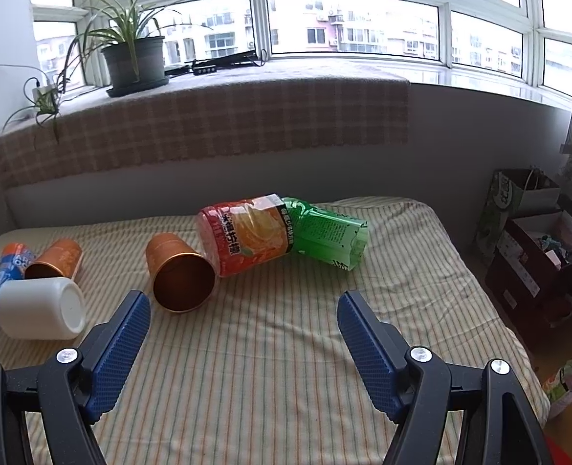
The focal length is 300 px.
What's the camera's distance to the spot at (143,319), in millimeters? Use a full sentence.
The spot at (143,319) appears at a camera distance of 101 mm.
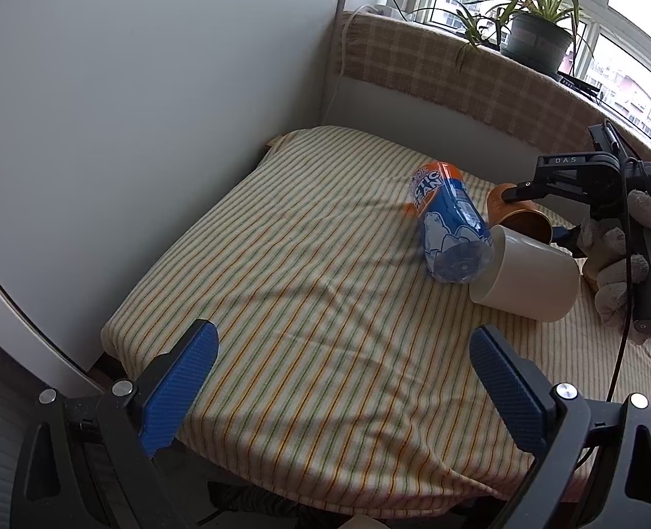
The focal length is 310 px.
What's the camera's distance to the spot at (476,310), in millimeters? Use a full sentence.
The spot at (476,310) appears at a camera distance of 254 mm.
